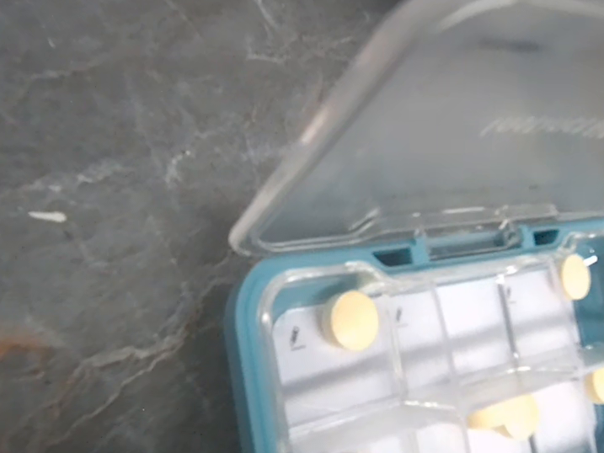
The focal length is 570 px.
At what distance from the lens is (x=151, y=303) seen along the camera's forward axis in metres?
0.11

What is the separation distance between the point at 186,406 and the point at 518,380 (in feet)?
0.26

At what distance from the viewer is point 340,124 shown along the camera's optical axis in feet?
0.22

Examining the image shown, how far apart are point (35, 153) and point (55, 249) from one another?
1.6 centimetres

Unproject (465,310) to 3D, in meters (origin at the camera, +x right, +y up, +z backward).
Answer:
(0.039, -0.019, -0.132)

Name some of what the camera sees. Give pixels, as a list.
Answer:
- raised lid [569, 99]

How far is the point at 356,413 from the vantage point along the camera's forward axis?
0.11 meters

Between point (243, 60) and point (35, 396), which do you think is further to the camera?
point (243, 60)

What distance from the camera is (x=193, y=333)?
10.8 cm

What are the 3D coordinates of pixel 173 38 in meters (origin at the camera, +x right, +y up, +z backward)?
(-0.026, 0.036, -0.120)

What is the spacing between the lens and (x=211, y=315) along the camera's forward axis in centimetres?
11.0

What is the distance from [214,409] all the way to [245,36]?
0.245 feet

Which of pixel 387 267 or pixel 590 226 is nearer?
pixel 387 267

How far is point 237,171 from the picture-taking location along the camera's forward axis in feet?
0.39

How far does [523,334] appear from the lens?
0.14 metres

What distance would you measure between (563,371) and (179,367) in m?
0.10

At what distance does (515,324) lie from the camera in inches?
5.45
